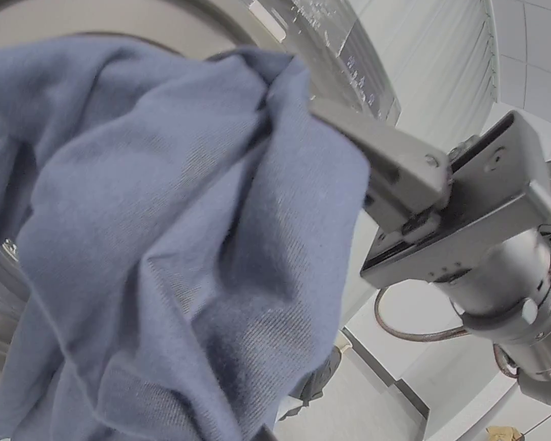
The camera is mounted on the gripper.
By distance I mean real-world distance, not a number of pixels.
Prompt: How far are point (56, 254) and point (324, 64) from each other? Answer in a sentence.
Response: The Euclidean distance from point (56, 254) to point (324, 64) measures 33.1 cm.

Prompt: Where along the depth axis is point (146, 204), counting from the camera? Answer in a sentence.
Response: Relative to the camera, point (146, 204) sits at a depth of 6.5 cm.

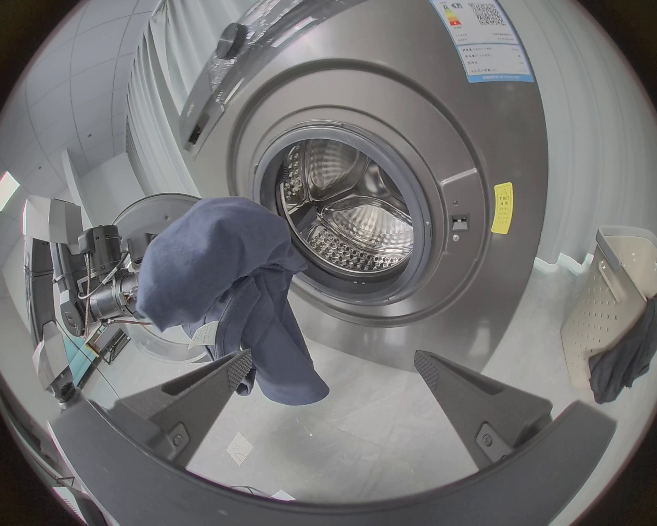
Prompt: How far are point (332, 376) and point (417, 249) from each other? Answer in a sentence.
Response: The Euclidean distance from point (332, 376) to point (417, 249) measures 52.2 cm.

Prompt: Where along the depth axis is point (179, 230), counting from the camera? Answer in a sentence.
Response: Relative to the camera, point (179, 230) sits at a depth of 12.0 cm.

